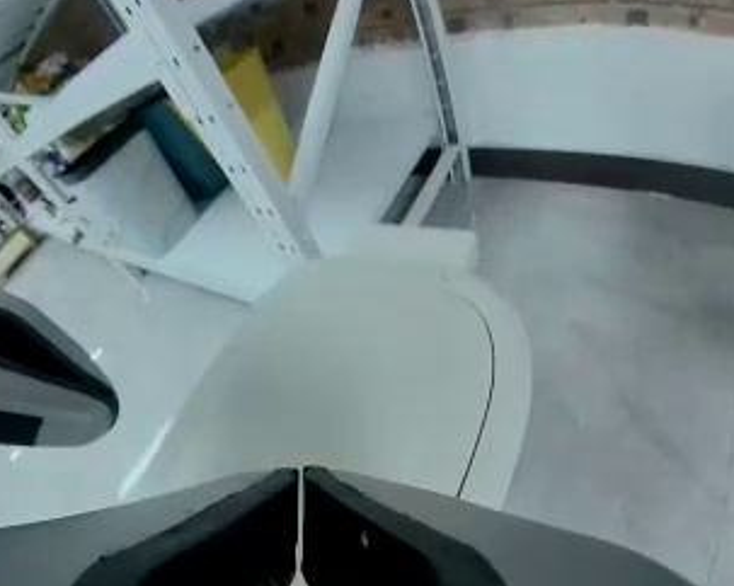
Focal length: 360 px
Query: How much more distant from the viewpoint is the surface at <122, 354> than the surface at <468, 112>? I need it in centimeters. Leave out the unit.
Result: 13.5
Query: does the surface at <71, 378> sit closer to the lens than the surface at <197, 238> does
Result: yes
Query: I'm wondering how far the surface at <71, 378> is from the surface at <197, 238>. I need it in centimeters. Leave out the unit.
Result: 75.0
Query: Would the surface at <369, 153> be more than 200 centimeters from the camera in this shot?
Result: no
